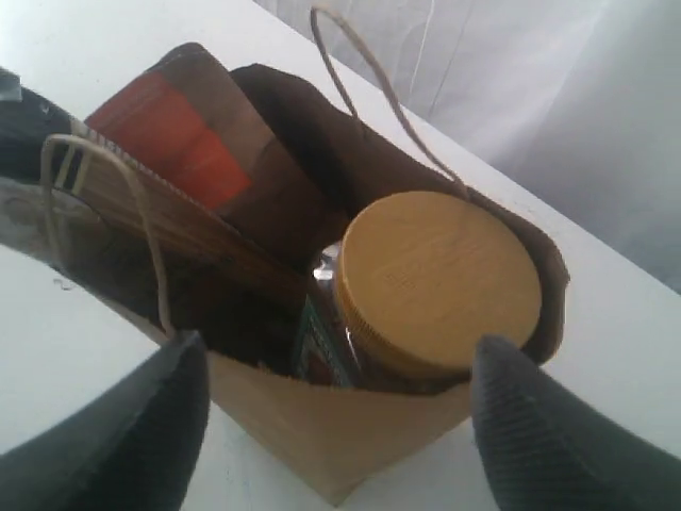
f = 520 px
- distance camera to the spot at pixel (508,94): 27.8 inches.
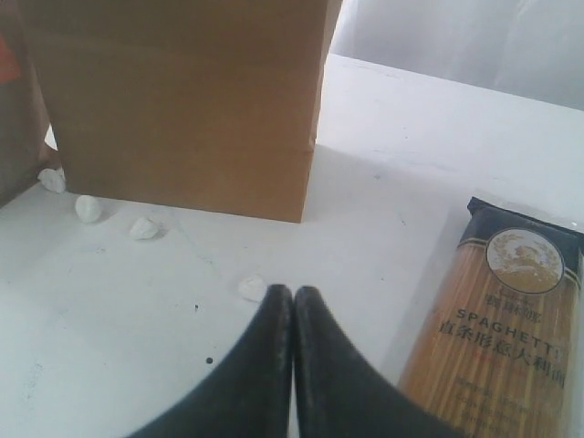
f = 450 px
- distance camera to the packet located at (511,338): 10.8 inches.
